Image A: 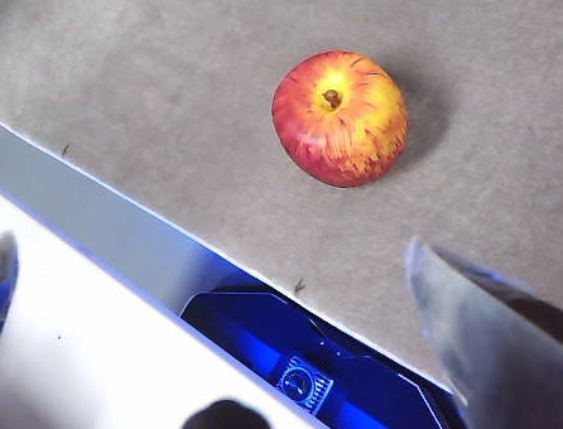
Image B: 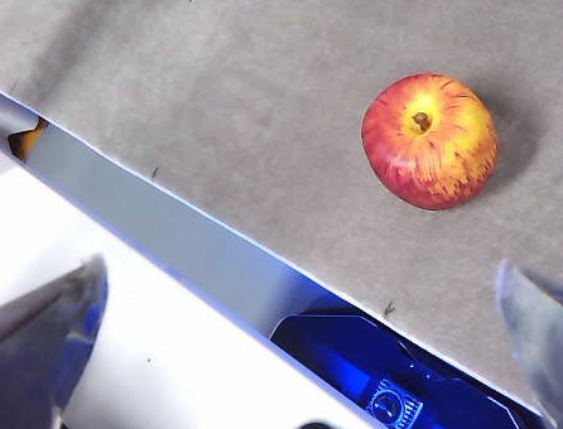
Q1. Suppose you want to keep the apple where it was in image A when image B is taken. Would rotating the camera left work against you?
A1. yes

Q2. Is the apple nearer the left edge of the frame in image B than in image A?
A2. no

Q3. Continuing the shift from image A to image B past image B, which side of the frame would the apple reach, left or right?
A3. right

